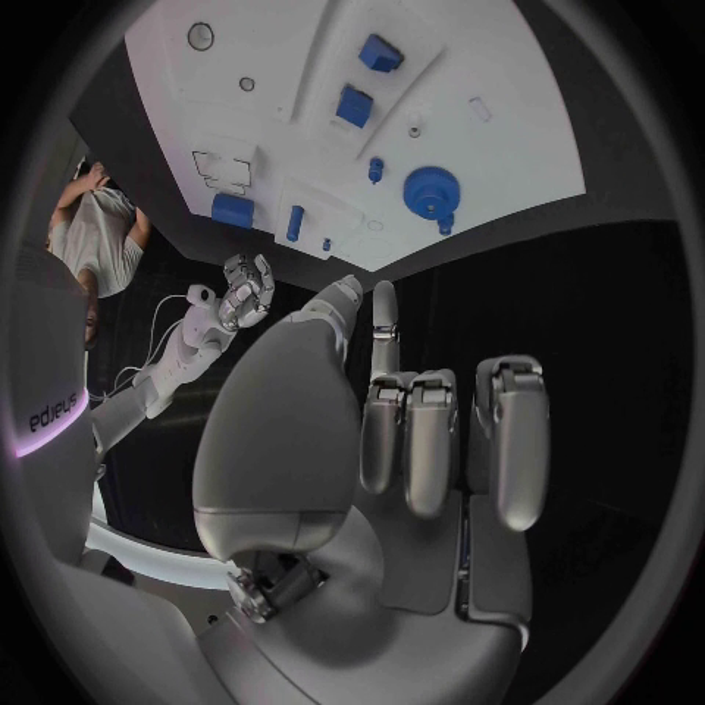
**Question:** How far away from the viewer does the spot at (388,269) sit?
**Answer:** 394 millimetres, roughly.

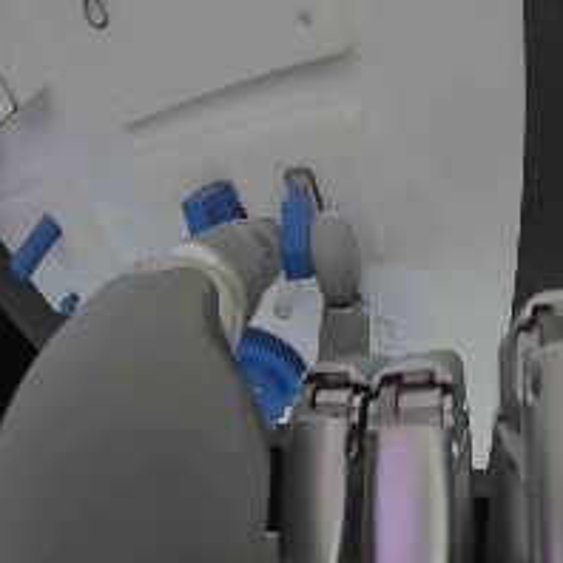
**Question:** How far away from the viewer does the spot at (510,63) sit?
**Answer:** 94 millimetres, roughly.

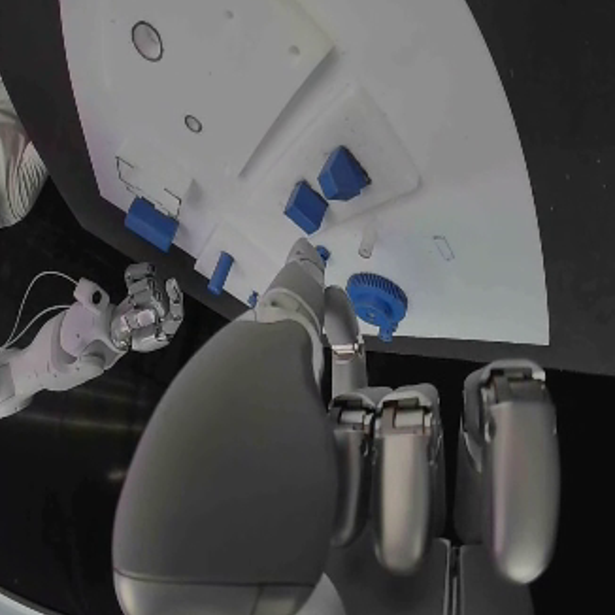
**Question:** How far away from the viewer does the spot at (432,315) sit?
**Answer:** 221 millimetres, roughly.

